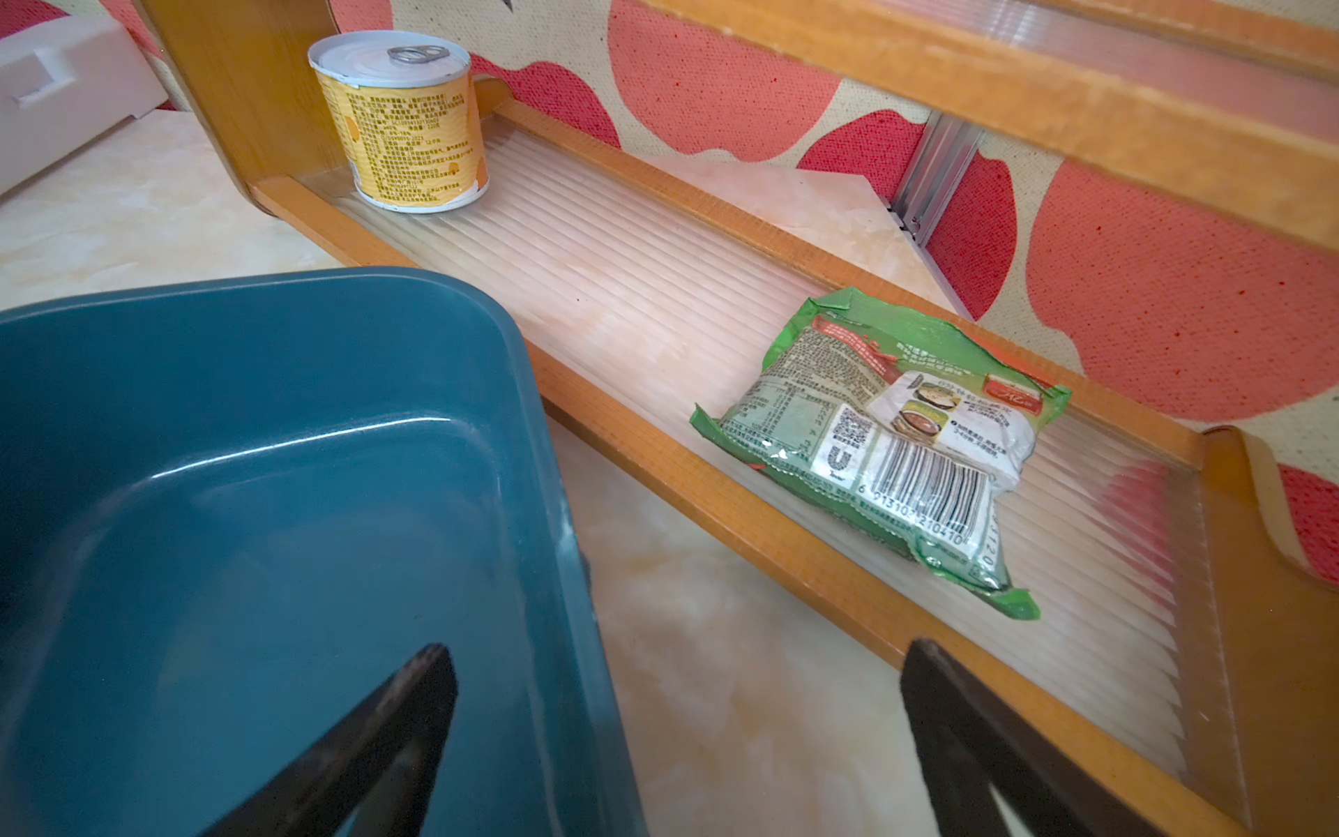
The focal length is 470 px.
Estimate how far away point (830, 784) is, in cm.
14.3
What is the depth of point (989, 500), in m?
0.160
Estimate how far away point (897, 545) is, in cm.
16.0
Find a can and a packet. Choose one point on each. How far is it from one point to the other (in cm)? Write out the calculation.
Can: at (399, 123), depth ≈ 23.8 cm
Packet: at (890, 441), depth ≈ 17.0 cm
Gap across the image ≈ 26.2 cm
Depth gap = 23.8 - 17.0 = 6.8 cm
Total distance = √(gap across the image² + depth gap²) = √(26.2² + 6.8²) = 27.1 cm
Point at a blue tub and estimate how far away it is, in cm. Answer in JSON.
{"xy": [291, 284], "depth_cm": 15.8}
